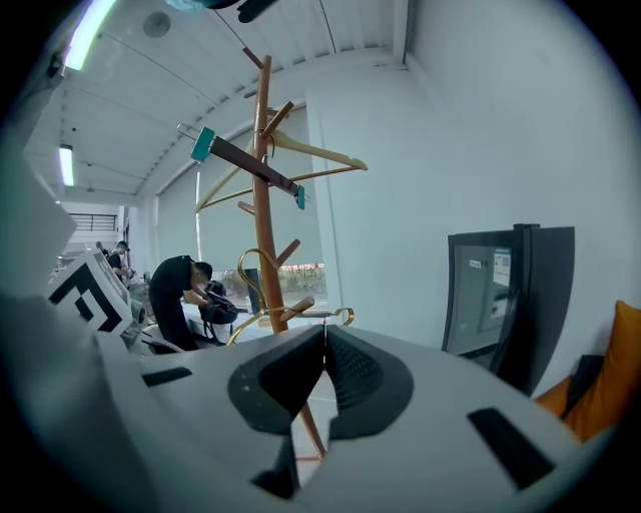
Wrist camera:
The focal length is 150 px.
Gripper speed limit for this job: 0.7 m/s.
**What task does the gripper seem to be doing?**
It seems to be handling hangers at a wooden coat stand.

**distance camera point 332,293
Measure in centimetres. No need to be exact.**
about 105cm

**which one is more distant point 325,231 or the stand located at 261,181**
point 325,231

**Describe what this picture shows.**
A gripper is in front of a wooden coat stand with hangers on it, in a white room with a person in dark clothes bending over in the background and an orange cushion-like object at the right.

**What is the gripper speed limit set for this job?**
0.7 m/s

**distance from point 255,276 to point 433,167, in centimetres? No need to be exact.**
about 186cm

